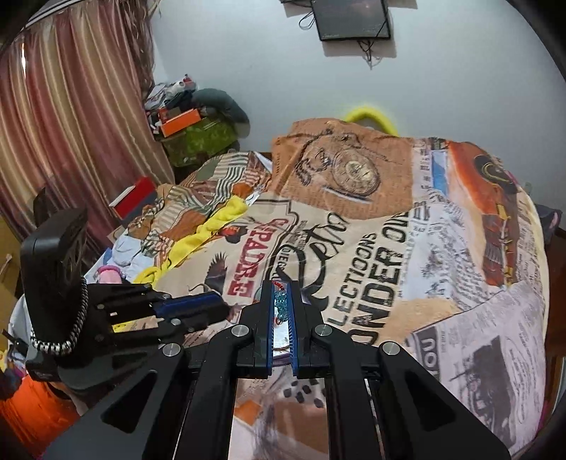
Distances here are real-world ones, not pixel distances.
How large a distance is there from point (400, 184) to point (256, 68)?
51.57 inches

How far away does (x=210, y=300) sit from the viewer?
0.17 m

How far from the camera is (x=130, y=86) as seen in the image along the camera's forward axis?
118.3cm

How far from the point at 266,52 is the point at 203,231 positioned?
1308 mm

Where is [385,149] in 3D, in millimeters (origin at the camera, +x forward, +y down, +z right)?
(555, -252, 326)

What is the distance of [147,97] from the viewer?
1.45 meters

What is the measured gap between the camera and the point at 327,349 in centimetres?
7.1

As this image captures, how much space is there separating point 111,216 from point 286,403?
5.917 feet

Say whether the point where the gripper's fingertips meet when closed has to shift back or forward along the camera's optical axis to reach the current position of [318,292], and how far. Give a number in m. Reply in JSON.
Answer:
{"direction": "forward", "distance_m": 0.141}

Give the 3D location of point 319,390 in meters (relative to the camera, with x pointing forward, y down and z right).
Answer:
(0.157, 0.141, 0.040)

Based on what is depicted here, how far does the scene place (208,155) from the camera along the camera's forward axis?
1168mm

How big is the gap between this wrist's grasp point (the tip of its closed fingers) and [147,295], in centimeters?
12.1

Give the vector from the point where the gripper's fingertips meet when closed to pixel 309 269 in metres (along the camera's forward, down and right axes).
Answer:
(0.162, 0.012, 0.044)

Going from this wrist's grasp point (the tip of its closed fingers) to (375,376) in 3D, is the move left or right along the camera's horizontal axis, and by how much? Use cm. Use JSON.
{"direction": "right", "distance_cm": 3.5}

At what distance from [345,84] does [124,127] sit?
5.391ft

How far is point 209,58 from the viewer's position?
4.059ft

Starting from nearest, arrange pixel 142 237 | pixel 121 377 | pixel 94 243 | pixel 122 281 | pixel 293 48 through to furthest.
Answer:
1. pixel 121 377
2. pixel 122 281
3. pixel 142 237
4. pixel 293 48
5. pixel 94 243

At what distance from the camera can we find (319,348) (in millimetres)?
72

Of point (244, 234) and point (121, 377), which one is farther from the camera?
point (244, 234)

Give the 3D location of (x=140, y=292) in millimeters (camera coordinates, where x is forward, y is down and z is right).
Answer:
(168, 54, -123)

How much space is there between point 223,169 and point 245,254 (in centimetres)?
80.4

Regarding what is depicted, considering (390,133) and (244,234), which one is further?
(390,133)

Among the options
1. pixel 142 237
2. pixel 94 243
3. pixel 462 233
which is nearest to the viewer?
pixel 462 233

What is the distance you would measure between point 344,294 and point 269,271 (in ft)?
0.37

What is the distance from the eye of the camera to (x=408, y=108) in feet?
3.01

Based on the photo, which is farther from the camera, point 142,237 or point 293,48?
point 293,48

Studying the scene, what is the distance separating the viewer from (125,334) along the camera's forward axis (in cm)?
11.2
